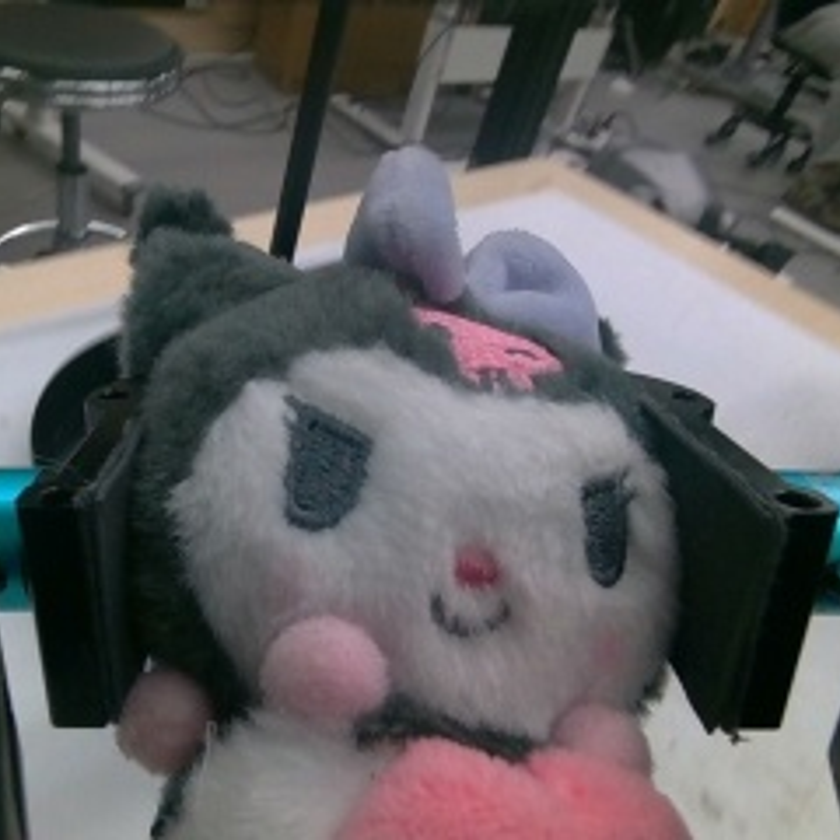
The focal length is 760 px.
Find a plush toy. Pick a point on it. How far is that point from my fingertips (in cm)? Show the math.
Where the fingertips would meet: at (387, 470), depth: about 11.4 cm
Plush toy: at (400, 547), depth: about 7.3 cm
Ahead = object depth - fingertip depth = 7.3 - 11.4 = -4.1 cm
Right of the fingertips: about -0.2 cm
Down from the fingertips: about 0.5 cm
Straight-line distance = sqrt(ahead^2 + right^2 + down^2) = sqrt((-4.1)^2 + (-0.2)^2 + 0.5^2) = 4.1 cm
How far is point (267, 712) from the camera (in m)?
0.072
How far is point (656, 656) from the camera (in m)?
0.081
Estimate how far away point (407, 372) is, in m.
0.081
